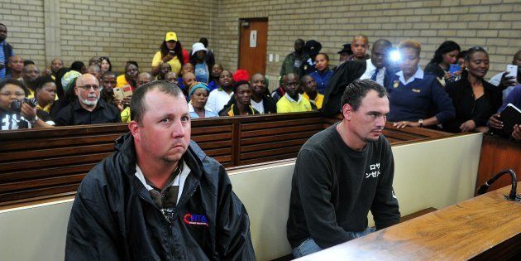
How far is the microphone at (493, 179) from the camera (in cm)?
196.0
